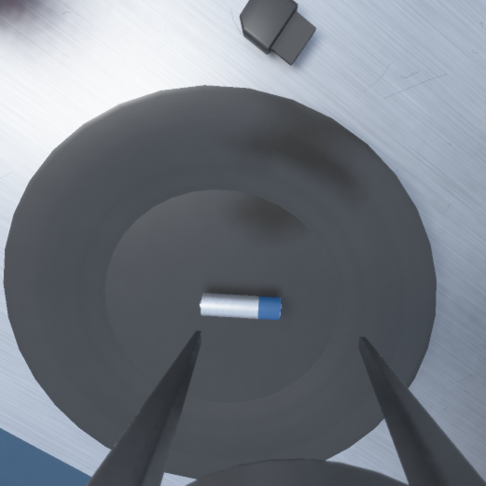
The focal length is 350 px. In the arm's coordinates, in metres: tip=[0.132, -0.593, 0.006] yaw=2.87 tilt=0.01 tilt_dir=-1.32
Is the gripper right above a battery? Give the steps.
Battery: at (241, 306)
Where the gripper would land: (276, 261)
Error right in the image: about -0.021 m
Error up in the image: about -0.025 m
Image right, in the arm's axes = (cos(yaw), sin(yaw)) = (cos(2.87), sin(2.87)) = (-0.963, 0.268)
Image up, in the arm's axes = (-sin(yaw), cos(yaw)) = (-0.268, -0.963)
Move = error right * image right + error up * image up = -0.021 * (-0.963, 0.268) + (-0.025) * (-0.268, -0.963) = (0.027, 0.018) m
Goal = tip + move = (0.132, -0.593) + (0.027, 0.018) = (0.159, -0.575) m
Length of the move = sqrt(0.027^2 + 0.018^2) = 0.032 m
Lined up (within 0.02 m)? 0.032 >= 0.02, so no
